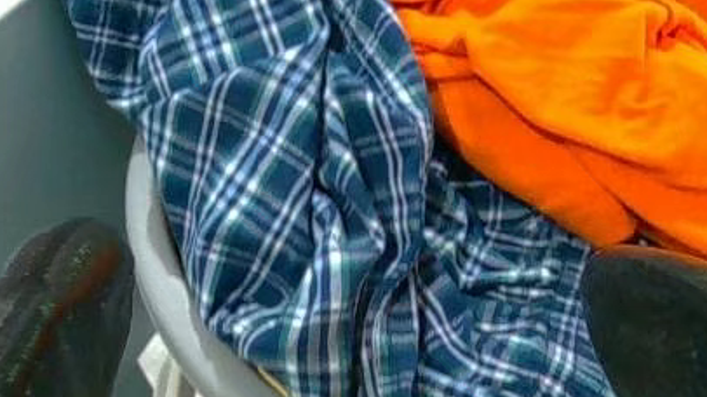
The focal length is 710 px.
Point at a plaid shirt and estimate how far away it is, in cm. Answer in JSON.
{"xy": [408, 298], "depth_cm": 20.7}
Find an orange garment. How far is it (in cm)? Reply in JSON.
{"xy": [617, 61], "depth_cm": 21.6}
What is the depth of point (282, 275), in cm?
21.6
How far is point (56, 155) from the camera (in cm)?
29.9
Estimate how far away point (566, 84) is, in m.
0.219
